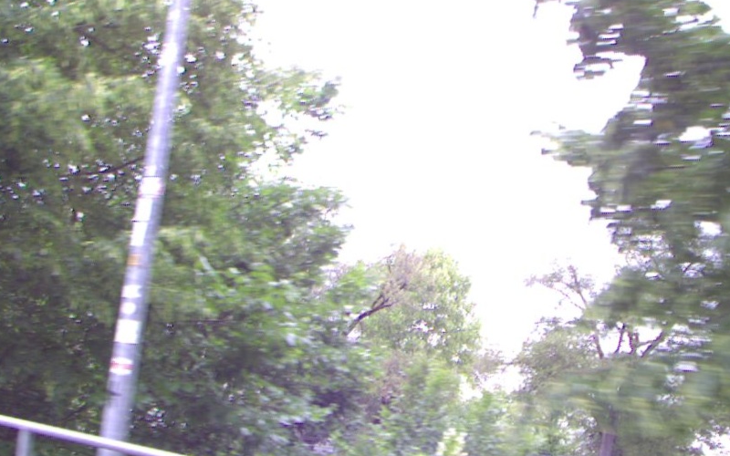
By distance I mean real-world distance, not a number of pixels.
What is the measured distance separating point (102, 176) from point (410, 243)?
3715cm

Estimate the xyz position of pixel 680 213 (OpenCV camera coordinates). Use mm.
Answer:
(1233, -51, 3517)

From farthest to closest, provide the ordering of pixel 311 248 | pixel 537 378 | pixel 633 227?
pixel 537 378
pixel 311 248
pixel 633 227

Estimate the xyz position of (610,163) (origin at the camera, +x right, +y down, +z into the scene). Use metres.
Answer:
(0.99, -0.24, 3.66)

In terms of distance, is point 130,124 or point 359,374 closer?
point 130,124

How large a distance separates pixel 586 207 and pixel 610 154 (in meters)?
0.73

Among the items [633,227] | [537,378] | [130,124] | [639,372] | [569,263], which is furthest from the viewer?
[569,263]

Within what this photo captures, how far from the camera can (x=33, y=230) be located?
5.73 meters

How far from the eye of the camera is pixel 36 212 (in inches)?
229

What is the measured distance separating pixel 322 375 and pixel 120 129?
3215 millimetres

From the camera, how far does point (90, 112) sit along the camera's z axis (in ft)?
16.3

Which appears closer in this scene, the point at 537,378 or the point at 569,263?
the point at 537,378

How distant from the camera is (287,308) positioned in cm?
689

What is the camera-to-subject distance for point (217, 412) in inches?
265

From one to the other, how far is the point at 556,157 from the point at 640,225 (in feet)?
1.60

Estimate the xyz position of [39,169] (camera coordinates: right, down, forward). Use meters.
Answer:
(-1.80, -0.29, 5.21)

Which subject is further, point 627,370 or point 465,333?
point 465,333

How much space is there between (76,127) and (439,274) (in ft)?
147

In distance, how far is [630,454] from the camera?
3291 millimetres

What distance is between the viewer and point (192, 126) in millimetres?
6594

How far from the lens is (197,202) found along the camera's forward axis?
755 centimetres

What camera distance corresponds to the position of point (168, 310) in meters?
5.91

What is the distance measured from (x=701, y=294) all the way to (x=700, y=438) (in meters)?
0.91
